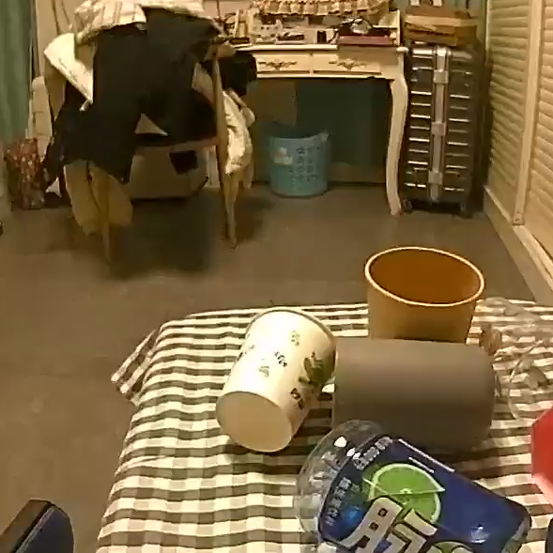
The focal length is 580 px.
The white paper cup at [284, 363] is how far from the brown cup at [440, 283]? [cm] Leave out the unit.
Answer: 15.4
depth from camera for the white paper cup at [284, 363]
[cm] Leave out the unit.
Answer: 36.9
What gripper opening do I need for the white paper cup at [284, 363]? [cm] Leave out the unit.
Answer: 5.7
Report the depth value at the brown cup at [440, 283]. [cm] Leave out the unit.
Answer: 44.4
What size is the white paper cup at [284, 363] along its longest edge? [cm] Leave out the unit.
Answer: 9.9
